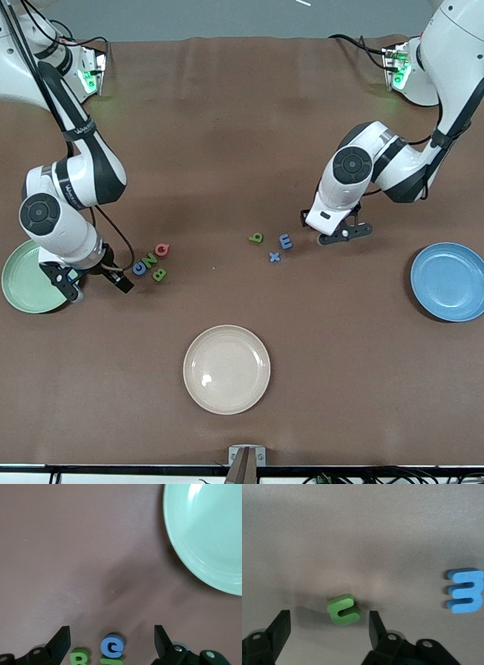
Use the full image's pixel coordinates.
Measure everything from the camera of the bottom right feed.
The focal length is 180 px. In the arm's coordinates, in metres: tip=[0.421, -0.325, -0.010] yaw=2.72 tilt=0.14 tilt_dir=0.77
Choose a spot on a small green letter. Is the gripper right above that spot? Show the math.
Small green letter: at (343, 609)
Where the gripper would land: (329, 624)
Offset right in the picture ≈ 0.015 m
Offset up in the picture ≈ 0.016 m
Picture right, in the arm's axes = (cos(yaw), sin(yaw)) = (cos(2.72), sin(2.72)) = (-0.912, 0.409)
Picture up, in the arm's axes = (-sin(yaw), cos(yaw)) = (-0.409, -0.912)
Move = offset right · picture right + offset up · picture up = 0.015 · (-0.912, 0.409) + 0.016 · (-0.409, -0.912) = (-0.020, -0.008) m
New position = tip + move = (0.421, -0.325) + (-0.020, -0.008) = (0.401, -0.333) m
Distance to move = √((-0.020)² + (-0.008)²) = 0.022 m
Lined up (within 0.02 m)? 0.022 ≥ 0.02, so no
